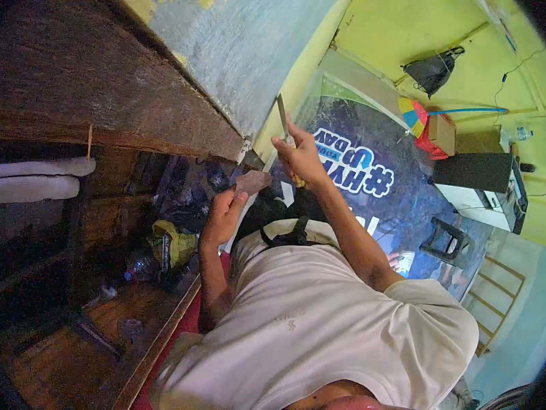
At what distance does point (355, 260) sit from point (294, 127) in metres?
0.299

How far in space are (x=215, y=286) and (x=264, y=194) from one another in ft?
3.656

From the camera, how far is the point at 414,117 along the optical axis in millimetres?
1453

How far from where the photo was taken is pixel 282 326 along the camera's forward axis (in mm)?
213

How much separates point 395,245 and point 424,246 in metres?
0.414

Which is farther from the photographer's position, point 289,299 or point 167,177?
point 167,177

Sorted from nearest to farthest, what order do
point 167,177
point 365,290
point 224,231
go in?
point 365,290 < point 224,231 < point 167,177

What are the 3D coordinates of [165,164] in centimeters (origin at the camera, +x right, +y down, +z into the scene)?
(-79.5, -29.9, 138.2)

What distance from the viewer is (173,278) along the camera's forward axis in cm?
124.6

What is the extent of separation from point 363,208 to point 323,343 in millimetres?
1582

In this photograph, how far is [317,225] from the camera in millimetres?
528

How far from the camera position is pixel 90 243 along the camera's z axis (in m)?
1.118

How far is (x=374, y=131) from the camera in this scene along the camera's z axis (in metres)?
1.511

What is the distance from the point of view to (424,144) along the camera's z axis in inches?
58.22

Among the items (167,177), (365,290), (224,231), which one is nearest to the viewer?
(365,290)

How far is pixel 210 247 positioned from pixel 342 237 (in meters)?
0.262

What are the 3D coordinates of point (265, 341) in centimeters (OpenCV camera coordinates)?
(-0.7, 15.2, 19.7)

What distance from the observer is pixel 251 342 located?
199 millimetres

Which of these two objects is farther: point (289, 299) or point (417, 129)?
point (417, 129)

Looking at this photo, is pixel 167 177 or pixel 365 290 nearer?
pixel 365 290

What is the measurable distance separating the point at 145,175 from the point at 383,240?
205.0 cm

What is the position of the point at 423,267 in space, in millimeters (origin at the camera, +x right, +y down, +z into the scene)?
(1620, 669, 1744)

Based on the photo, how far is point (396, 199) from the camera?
1.602 meters
